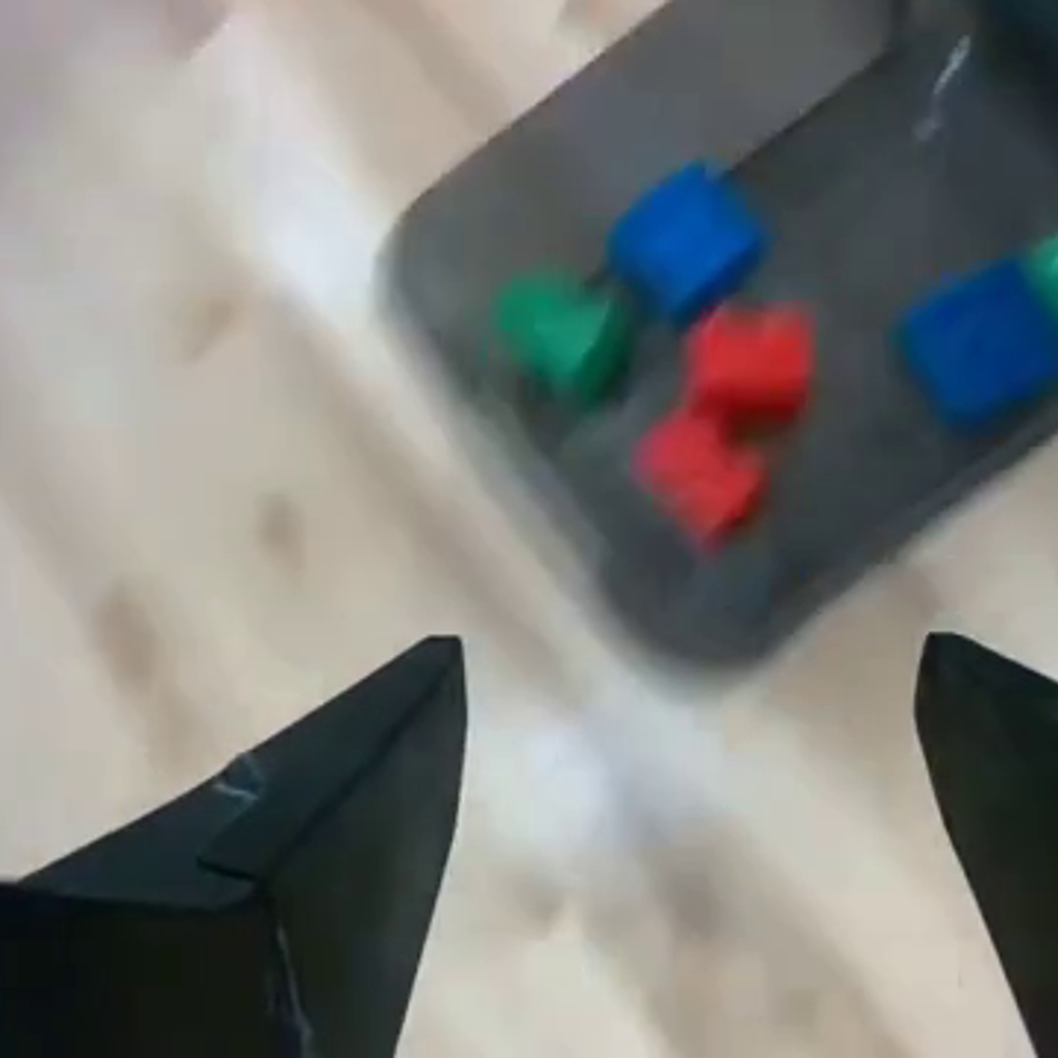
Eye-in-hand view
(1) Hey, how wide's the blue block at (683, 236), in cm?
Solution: 3.9
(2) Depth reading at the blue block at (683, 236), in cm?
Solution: 28.1
